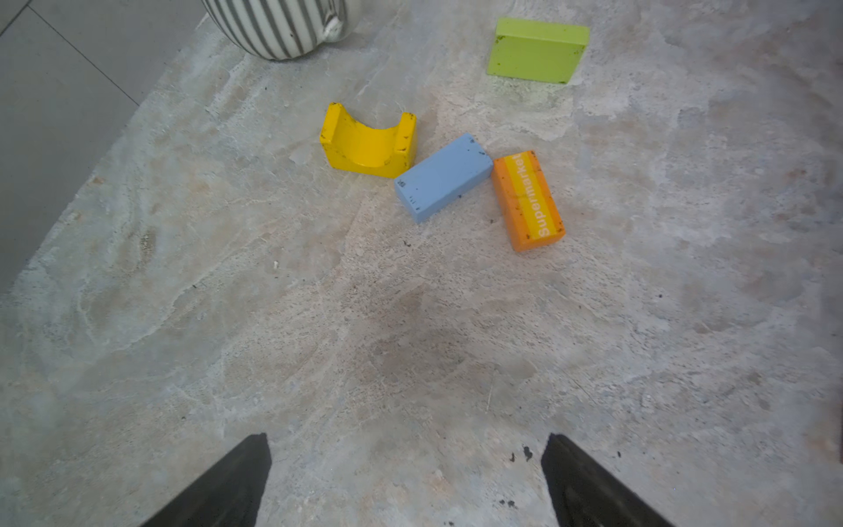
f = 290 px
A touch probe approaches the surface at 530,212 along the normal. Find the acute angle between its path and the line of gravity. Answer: 1 degree
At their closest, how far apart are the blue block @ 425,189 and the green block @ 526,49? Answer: 6.2 centimetres
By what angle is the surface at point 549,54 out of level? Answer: 90 degrees
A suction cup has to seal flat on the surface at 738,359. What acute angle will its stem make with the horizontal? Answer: 90 degrees
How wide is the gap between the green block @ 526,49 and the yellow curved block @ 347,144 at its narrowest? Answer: 8.0 centimetres
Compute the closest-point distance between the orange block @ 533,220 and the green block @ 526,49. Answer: 6.6 centimetres
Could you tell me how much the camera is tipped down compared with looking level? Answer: 72 degrees
